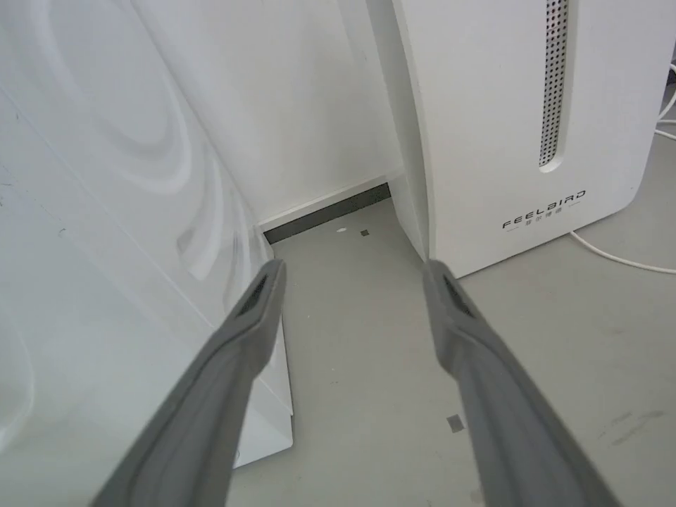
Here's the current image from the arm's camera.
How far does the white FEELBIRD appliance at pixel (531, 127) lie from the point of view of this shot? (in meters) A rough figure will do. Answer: 0.43 meters or so.
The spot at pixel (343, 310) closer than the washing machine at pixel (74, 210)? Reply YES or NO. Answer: NO.
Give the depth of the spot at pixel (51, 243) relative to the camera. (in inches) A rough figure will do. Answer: Maybe 9 inches.
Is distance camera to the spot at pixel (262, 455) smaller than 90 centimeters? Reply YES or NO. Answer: YES.
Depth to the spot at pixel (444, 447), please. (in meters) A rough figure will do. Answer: Roughly 0.45 meters from the viewpoint.
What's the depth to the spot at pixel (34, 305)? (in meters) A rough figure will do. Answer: 0.25 meters.
